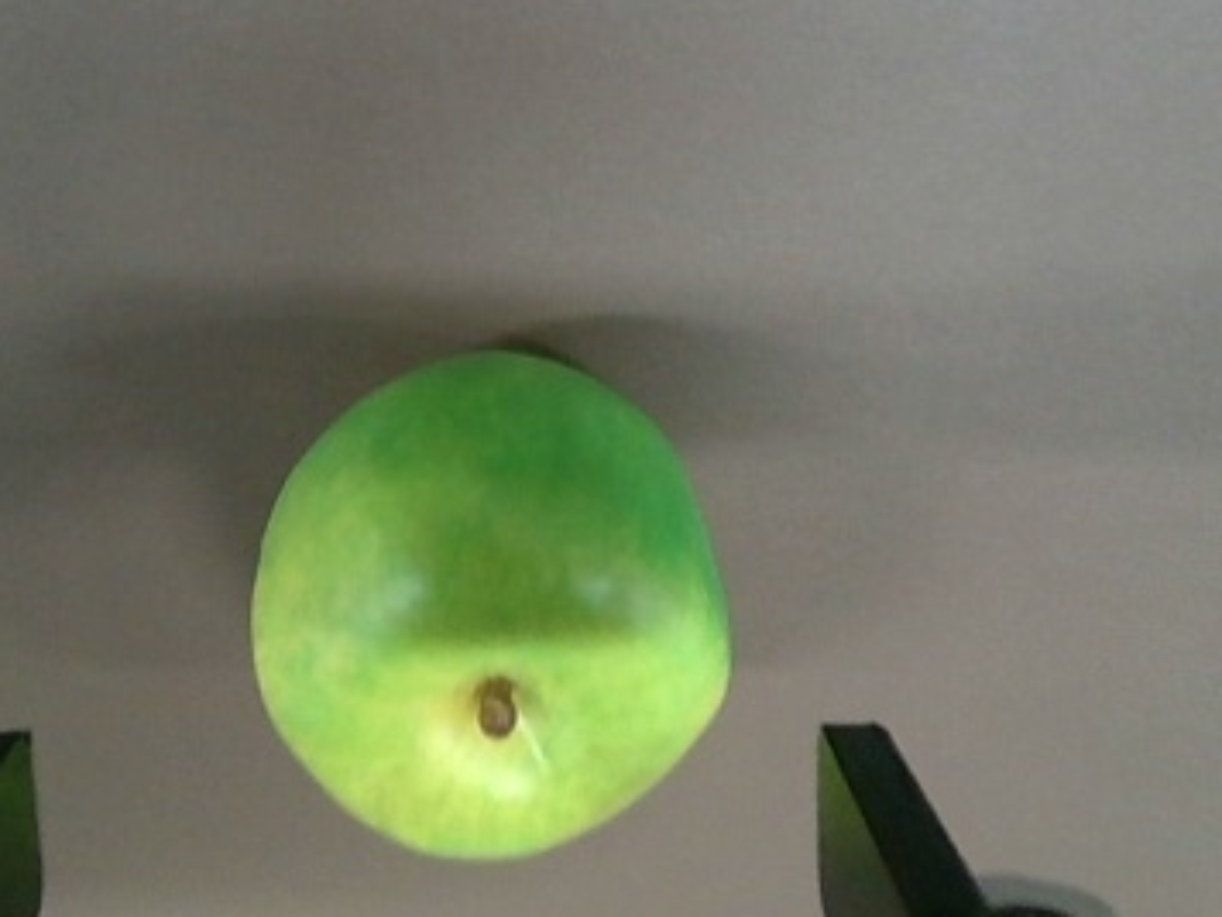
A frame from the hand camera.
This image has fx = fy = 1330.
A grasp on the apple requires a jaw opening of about 8.2 cm.
